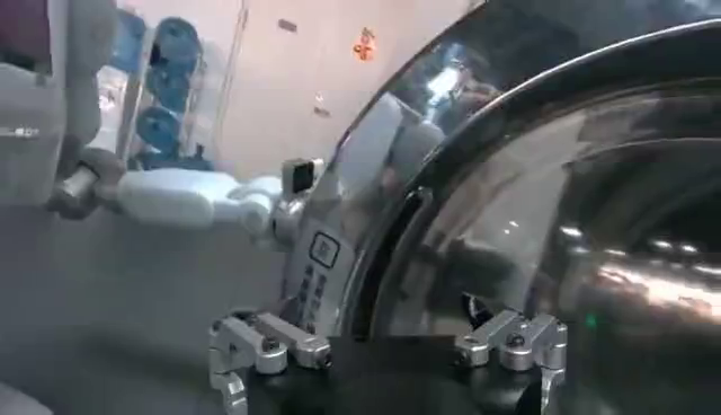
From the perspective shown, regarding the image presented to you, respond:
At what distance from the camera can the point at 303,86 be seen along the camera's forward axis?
333.0cm

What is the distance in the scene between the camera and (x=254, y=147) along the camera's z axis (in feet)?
10.884

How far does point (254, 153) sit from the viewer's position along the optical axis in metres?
3.332

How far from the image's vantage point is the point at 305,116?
3.405 m

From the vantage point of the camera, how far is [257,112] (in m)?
3.257

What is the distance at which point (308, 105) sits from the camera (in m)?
3.388

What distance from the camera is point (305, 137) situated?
3456mm

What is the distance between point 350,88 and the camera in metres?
3.418
